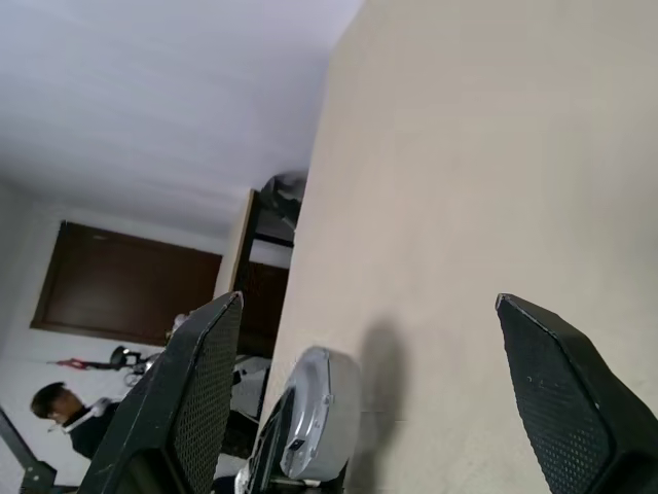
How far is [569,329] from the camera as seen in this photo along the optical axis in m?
0.08

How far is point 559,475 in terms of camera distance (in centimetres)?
7.3

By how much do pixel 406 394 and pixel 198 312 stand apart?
20.8 cm

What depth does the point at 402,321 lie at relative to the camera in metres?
0.29

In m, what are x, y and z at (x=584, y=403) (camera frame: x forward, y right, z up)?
(0.068, 0.044, -0.026)

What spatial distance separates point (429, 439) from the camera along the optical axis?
233 millimetres

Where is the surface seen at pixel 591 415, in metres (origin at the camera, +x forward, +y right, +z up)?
(0.066, 0.044, -0.028)

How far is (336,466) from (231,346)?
202mm

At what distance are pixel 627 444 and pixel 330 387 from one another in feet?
0.70

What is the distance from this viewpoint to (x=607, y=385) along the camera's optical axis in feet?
0.23

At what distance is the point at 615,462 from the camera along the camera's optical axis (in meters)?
0.06

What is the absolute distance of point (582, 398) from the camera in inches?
2.71

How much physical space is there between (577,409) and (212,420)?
0.216 ft

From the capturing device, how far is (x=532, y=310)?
0.09 m

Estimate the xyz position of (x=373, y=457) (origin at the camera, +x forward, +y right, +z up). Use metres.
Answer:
(0.280, 0.033, -0.146)

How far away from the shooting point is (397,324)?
29.8cm

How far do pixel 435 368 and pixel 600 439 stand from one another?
7.31 inches
